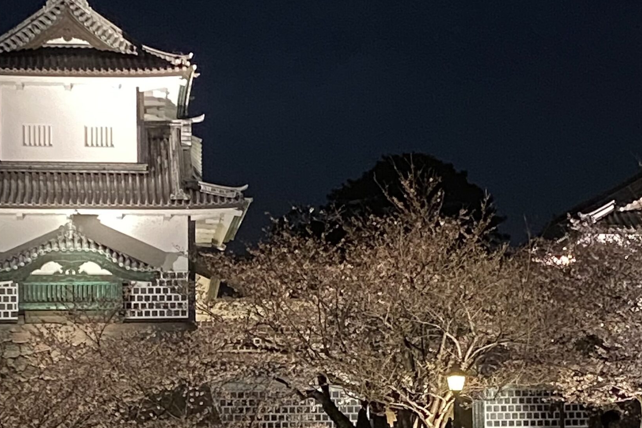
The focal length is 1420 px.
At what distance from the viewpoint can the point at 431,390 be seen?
26438 mm

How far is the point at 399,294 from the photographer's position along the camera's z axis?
27546 millimetres

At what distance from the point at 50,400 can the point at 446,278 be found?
9.53m

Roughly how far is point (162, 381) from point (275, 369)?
2.44m

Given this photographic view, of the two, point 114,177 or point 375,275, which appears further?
point 114,177

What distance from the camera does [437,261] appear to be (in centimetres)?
2831

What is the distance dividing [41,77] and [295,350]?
10.5m

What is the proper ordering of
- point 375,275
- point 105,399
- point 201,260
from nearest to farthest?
point 105,399, point 375,275, point 201,260

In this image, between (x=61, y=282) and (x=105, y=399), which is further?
(x=61, y=282)

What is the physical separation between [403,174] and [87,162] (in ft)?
66.9

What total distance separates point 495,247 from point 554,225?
6501mm

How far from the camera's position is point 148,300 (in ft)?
108

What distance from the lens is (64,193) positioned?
110ft

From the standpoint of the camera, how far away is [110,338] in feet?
101

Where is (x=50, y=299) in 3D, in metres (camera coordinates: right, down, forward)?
(-6.15, 1.96, 32.44)

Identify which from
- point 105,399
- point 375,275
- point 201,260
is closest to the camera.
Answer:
point 105,399

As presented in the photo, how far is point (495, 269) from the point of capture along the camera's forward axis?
2861 centimetres

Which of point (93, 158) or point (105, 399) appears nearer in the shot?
point (105, 399)

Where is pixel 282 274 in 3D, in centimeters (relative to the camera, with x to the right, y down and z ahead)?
(-80, 125, 2959)

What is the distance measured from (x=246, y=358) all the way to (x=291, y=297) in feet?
5.46

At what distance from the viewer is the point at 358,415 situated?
104ft

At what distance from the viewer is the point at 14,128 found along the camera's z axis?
1363 inches

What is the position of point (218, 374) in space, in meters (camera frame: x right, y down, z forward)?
(-2.17, 3.38, 29.92)
